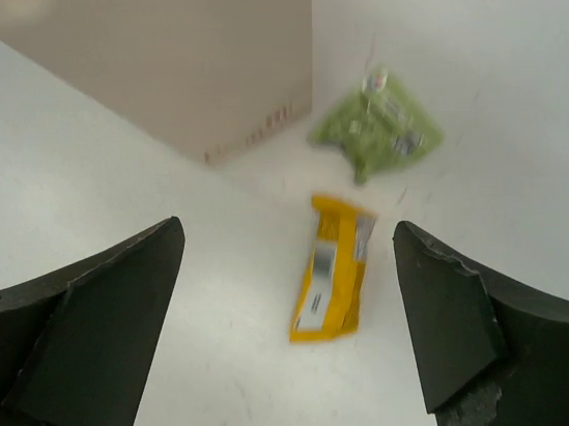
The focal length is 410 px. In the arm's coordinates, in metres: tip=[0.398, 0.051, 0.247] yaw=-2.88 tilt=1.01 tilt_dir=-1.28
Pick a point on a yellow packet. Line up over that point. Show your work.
Yellow packet: pixel (329, 302)
Going straight down, the gripper lands at: (309, 230)
Error right in the image ≈ 0.018 m
Error up in the image ≈ -0.062 m
Image right, in the arm's axes = (cos(yaw), sin(yaw)) = (cos(-2.88), sin(-2.88)) = (-0.966, -0.259)
Image up, in the arm's axes = (-sin(yaw), cos(yaw)) = (0.259, -0.966)
Move = error right × image right + error up × image up = 0.018 × (-0.966, -0.259) + (-0.062) × (0.259, -0.966) = (-0.033, 0.055) m
New position = tip + move = (0.398, 0.051) + (-0.033, 0.055) = (0.365, 0.106) m
Length of the move = √((-0.033)² + 0.055²) = 0.064 m
Lined up already (within 0.02 m)? 0.064 ≥ 0.02, so no
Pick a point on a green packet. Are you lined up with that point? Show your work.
Green packet: pixel (379, 125)
Going straight down, the gripper lands at: (309, 230)
Error right in the image ≈ 0.064 m
Error up in the image ≈ 0.097 m
Image right, in the arm's axes = (cos(yaw), sin(yaw)) = (cos(-2.88), sin(-2.88)) = (-0.966, -0.259)
Image up, in the arm's axes = (-sin(yaw), cos(yaw)) = (0.259, -0.966)
Move = error right × image right + error up × image up = 0.064 × (-0.966, -0.259) + 0.097 × (0.259, -0.966) = (-0.037, -0.110) m
New position = tip + move = (0.398, 0.051) + (-0.037, -0.110) = (0.361, -0.059) m
Length of the move = √((-0.037)² + (-0.110)²) = 0.116 m
Lined up (within 0.02 m)? 0.116 ≥ 0.02, so no
